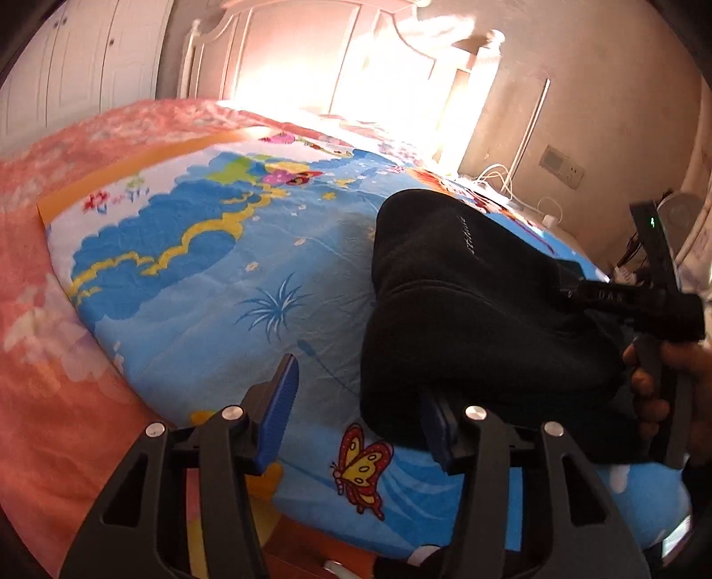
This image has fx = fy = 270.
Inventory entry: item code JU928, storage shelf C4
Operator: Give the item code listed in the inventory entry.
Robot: JU928
Operator: What's the depth of the headboard at 311,58 in this frame? Use a full sentence.
Robot: The photo places the headboard at 311,58 at a depth of 0.771 meters.
Operator: Not the pixel distance, the real one: how far is point 367,400 from the blue cartoon sheet at 213,276? Use a full sentence.
Robot: The direct distance between point 367,400 and the blue cartoon sheet at 213,276 works out to 0.145 meters.
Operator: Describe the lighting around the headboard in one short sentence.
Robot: Strong light overexposes part of the headboard.
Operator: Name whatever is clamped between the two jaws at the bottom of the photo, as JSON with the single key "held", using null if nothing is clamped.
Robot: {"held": null}
Operator: I need to know: is point 187,172 over 0.8 meters from the camera? (Y/N)
Robot: N.
Operator: What depth would a depth sensor at the camera report for the blue cartoon sheet at 213,276? Use a full sentence.
Robot: The blue cartoon sheet at 213,276 has a depth from the camera of 0.186 meters.
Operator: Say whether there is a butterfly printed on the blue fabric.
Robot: Yes, there is.
